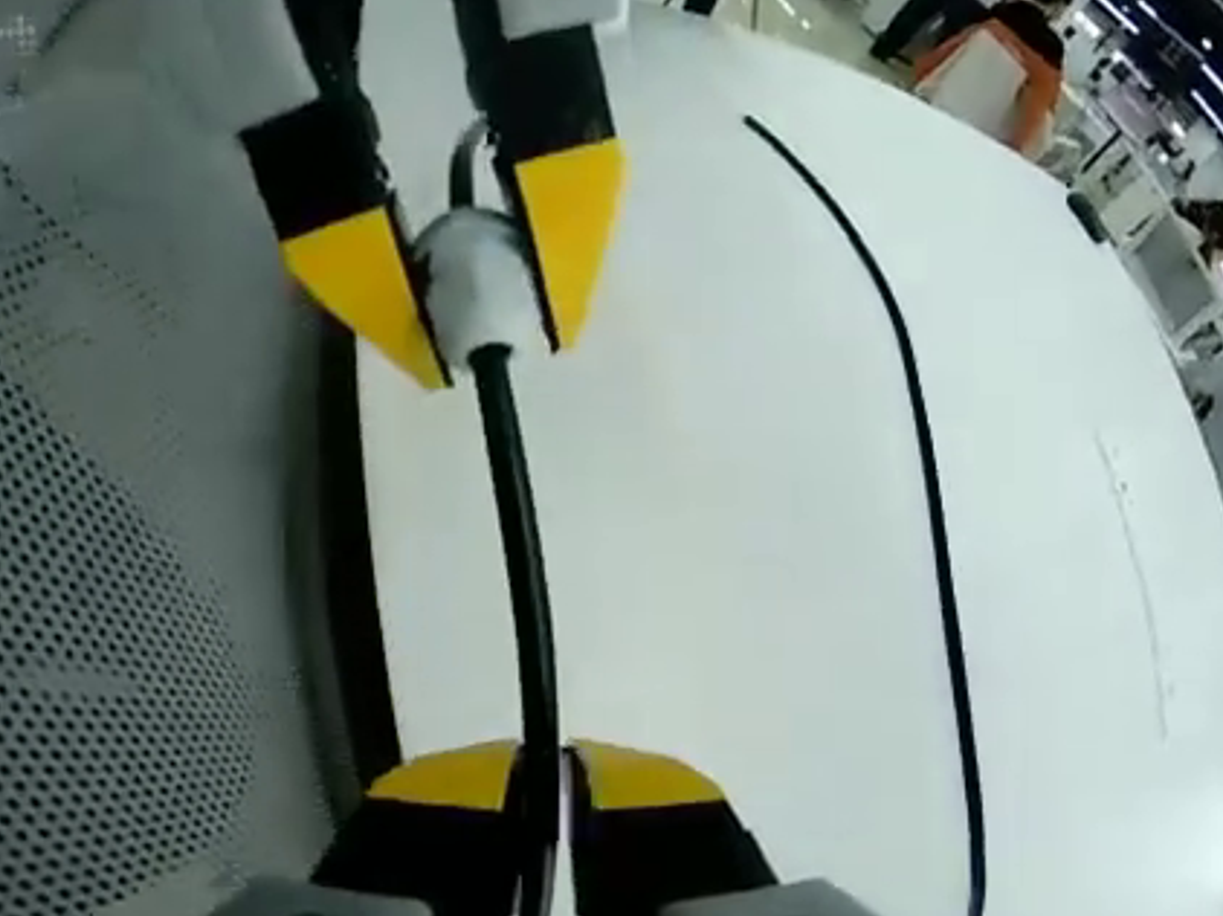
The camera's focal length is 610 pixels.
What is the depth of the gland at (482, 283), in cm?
11.2
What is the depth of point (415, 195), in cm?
25.9
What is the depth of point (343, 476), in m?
0.21
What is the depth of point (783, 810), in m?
0.20
